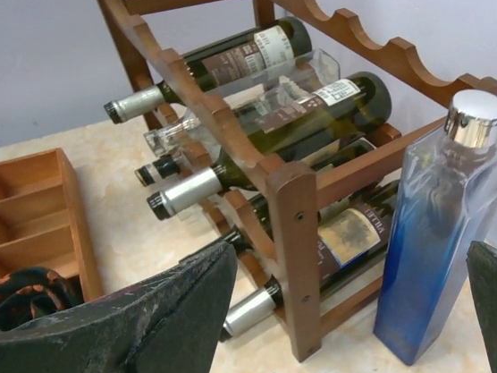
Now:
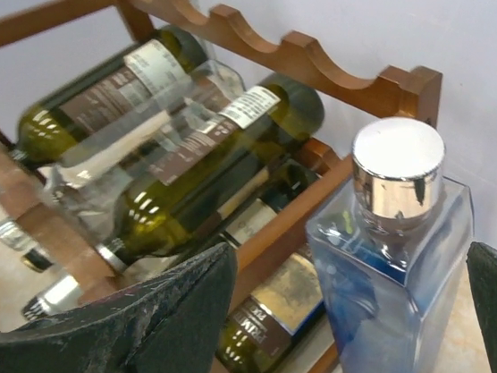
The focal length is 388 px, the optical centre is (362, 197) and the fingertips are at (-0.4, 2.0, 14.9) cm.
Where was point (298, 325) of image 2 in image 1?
[347, 261]
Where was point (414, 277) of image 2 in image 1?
[468, 192]
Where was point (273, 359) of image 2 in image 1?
[324, 281]
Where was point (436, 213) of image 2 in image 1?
[489, 156]
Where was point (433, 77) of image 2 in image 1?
out of view
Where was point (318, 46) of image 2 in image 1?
[415, 51]
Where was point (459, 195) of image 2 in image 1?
out of view
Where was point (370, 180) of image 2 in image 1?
[459, 117]
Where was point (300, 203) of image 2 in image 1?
[372, 155]
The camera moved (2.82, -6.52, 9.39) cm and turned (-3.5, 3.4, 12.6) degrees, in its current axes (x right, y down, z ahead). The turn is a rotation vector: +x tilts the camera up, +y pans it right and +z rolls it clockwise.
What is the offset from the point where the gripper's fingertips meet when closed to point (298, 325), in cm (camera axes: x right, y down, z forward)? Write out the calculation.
Match in image 1: (347, 261)
Lens distortion: small
With the camera's turn undone = (347, 261) rotated by (3.5, -3.4, -12.6) degrees = (336, 241)
Parallax in y = 241 - 325 = -84 px
Pixels from centre = 241 - 197 = 44 px
Depth = (focal length * move down - pixels from centre * move ahead) / parallax = (388 * (-6.52) - 44 * 9.39) / (-84) = (-2529.76 - 413.16) / (-84) = -2942.92 / (-84) = 35.0 cm
Right of the camera = (x - centre x) * depth / focal length = (298 - 362) * 35.0 / 388 = -5.8 cm
Down from the camera = (y - centre y) * depth / focal length = (325 - 197) * 35.0 / 388 = 11.5 cm
From the fingertips = (right, down, depth) - fingertips = (-5.8, 11.5, 35.0) - (-0.4, 2.0, 14.9) = (-5.4, 9.5, 20.1) cm
Between the fingers? no
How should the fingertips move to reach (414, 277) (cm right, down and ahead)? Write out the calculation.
Match in image 1: (468, 192)
Lens distortion: small
With the camera's turn undone = (468, 192) rotated by (3.5, -3.4, -12.6) degrees = (438, 148)
Parallax in y = 148 - 277 = -129 px
Pixels from centre = 148 - 197 = -49 px
Depth = (focal length * move down - pixels from centre * move ahead) / parallax = (388 * (-6.52) - (-49) * 9.39) / (-129) = (-2529.76 - (-460.11)) / (-129) = -2069.65 / (-129) = 16.0 cm
Right of the camera = (x - centre x) * depth / focal length = (414 - 362) * 16.0 / 388 = 2.1 cm
Down from the camera = (y - centre y) * depth / focal length = (277 - 197) * 16.0 / 388 = 3.3 cm
From the fingertips = (right, down, depth) - fingertips = (2.1, 3.3, 16.0) - (-0.4, 2.0, 14.9) = (2.5, 1.3, 1.1) cm
Between the fingers? maybe
